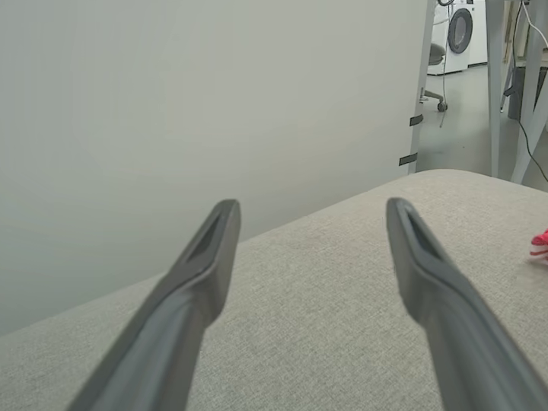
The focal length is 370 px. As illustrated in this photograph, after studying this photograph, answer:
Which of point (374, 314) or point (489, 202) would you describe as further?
point (489, 202)

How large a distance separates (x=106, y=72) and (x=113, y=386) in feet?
1.611

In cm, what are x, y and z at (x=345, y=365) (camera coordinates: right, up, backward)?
(4.9, -11.1, -25.9)

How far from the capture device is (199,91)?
0.540 m

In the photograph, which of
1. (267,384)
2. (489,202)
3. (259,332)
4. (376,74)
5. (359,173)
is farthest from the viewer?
(359,173)

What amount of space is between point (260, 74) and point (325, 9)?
159 millimetres

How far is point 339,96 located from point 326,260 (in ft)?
1.326

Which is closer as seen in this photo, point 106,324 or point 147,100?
point 106,324

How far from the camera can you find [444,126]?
2.015 meters

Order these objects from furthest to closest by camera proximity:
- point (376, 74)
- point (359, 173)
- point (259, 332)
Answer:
point (359, 173), point (376, 74), point (259, 332)

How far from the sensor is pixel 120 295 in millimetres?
373

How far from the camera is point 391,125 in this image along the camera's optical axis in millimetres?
789

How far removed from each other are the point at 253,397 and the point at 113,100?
0.407 metres

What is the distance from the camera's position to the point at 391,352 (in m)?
0.267

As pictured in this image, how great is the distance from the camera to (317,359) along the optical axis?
0.871 feet

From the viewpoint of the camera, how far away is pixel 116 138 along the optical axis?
19.95 inches

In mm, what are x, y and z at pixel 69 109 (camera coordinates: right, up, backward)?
(-254, 119, -466)

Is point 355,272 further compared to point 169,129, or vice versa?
point 169,129

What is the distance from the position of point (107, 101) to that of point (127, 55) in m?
0.064

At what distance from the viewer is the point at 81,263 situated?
54.9cm

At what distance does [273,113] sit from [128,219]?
28.2cm

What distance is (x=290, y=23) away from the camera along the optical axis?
57.0cm

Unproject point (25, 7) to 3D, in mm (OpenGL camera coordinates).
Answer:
(-273, 218, -402)
